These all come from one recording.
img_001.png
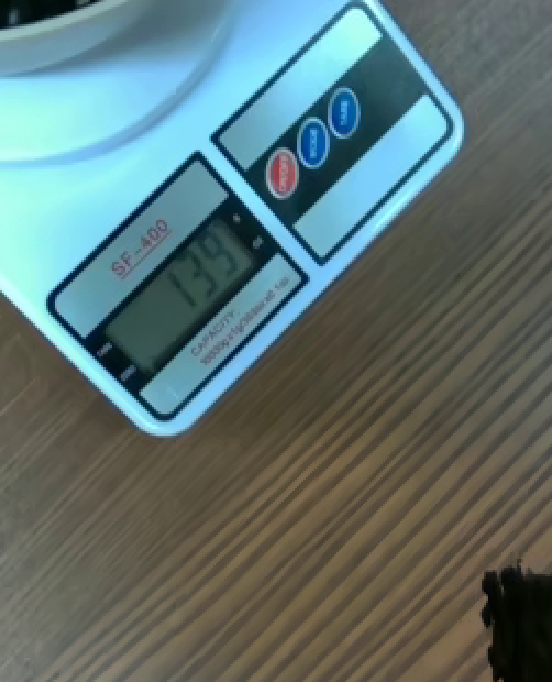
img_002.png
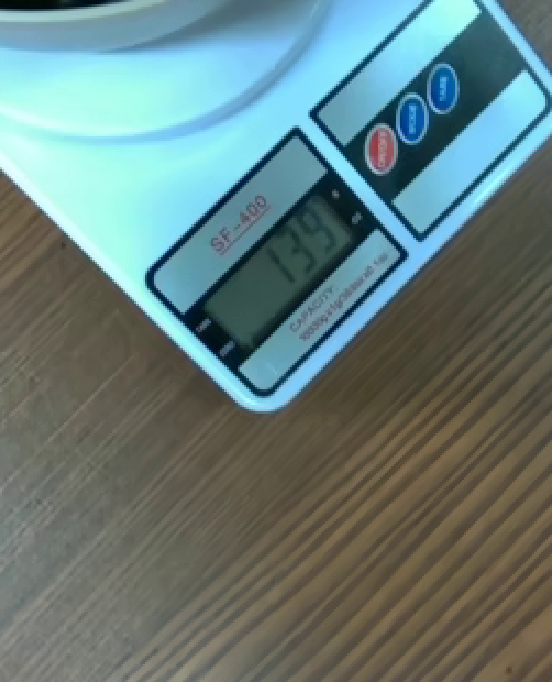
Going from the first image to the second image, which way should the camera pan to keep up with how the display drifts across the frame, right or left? right
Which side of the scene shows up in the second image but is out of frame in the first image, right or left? left
